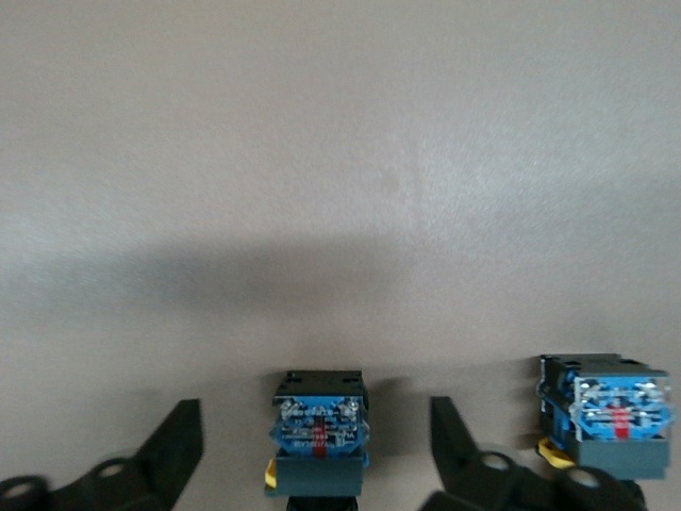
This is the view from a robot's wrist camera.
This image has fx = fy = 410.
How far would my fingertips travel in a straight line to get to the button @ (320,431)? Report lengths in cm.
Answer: The button @ (320,431) lies roughly 1.6 cm from the fingertips.
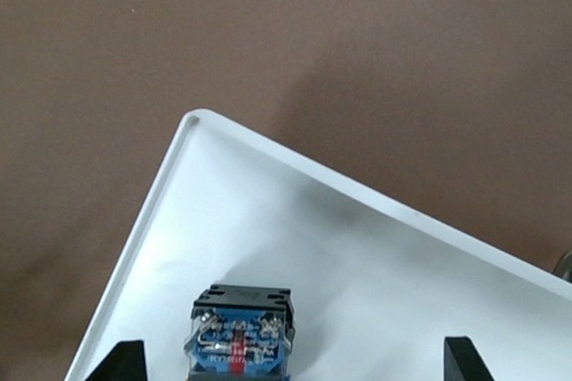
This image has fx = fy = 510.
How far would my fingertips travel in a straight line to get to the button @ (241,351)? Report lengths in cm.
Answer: The button @ (241,351) lies roughly 2.3 cm from the fingertips.
